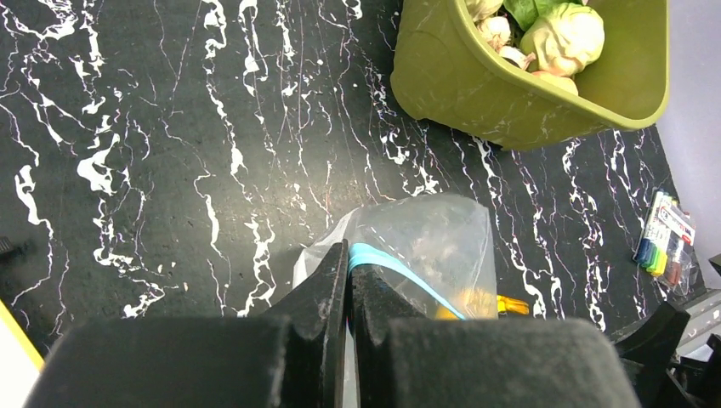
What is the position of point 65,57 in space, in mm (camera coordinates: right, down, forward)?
(-269, -140, 338)

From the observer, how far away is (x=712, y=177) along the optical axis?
2.038 feet

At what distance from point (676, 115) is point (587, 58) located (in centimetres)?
36.8

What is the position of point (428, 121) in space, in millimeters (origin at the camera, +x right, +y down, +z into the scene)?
(95, -110, 472)

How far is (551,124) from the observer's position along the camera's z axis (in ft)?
1.273

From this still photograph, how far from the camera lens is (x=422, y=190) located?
1.494ft

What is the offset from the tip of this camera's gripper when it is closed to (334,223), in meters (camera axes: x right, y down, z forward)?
(-0.020, -0.002, 0.260)

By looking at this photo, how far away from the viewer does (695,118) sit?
2.062 ft

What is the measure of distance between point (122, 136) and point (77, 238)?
101 mm

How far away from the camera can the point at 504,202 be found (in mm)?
498

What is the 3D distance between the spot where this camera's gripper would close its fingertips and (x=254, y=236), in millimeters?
249

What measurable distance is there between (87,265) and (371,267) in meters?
0.318

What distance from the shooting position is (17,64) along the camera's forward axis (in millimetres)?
324

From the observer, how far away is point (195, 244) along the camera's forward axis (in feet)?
1.168

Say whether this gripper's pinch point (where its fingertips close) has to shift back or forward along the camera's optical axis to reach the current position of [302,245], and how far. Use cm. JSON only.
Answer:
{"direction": "forward", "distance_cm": 24.4}

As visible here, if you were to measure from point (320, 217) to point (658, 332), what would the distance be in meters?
0.306

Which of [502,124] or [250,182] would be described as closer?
[250,182]

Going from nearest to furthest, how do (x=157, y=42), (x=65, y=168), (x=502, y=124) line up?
(x=65, y=168) → (x=157, y=42) → (x=502, y=124)

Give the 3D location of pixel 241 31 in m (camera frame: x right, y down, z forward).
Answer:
(-0.123, -0.194, 0.402)

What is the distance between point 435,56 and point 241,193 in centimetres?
23.6

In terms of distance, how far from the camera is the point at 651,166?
0.624 m

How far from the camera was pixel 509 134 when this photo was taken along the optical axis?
0.432m

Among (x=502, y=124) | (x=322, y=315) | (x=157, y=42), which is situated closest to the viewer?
(x=322, y=315)

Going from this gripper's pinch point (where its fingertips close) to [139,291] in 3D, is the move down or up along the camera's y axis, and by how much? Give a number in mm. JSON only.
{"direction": "down", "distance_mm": 59}

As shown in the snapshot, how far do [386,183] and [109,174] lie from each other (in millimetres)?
284

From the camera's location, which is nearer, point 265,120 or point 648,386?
point 648,386

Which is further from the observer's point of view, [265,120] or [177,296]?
[265,120]
